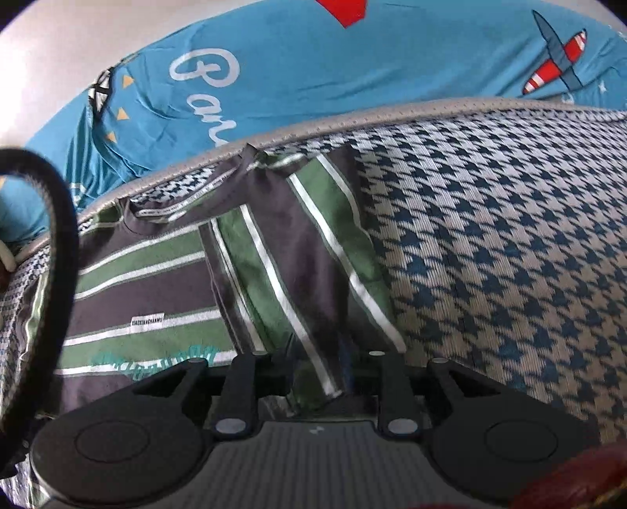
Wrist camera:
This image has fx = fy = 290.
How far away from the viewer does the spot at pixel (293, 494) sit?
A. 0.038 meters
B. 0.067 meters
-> A.
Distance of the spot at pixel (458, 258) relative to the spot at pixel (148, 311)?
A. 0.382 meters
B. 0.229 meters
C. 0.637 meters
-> B.
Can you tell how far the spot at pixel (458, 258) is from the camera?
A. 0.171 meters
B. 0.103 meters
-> A.
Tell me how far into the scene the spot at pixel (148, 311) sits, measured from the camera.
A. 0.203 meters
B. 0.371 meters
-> A.
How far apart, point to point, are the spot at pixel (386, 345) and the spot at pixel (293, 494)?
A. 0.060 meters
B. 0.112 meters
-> B.
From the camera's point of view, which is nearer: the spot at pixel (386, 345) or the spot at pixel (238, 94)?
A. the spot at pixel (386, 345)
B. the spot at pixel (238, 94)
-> A.
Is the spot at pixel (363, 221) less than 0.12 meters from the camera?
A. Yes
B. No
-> B.
